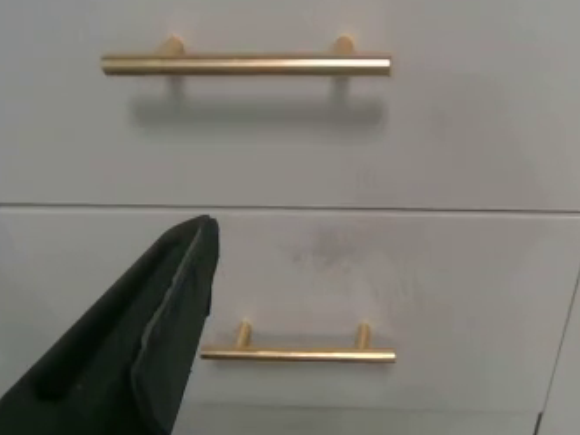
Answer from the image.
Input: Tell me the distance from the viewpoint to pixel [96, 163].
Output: About 15.2 inches.
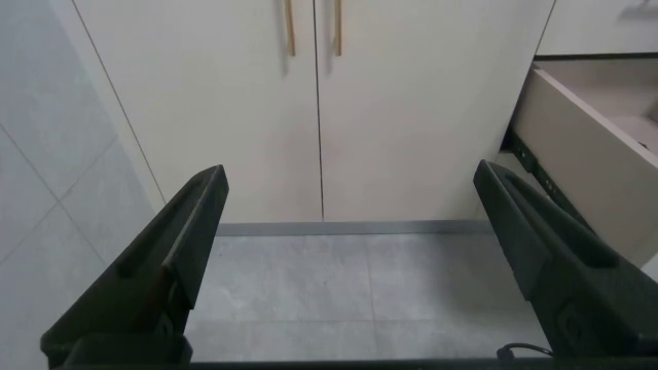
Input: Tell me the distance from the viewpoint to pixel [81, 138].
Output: About 24.6 inches.
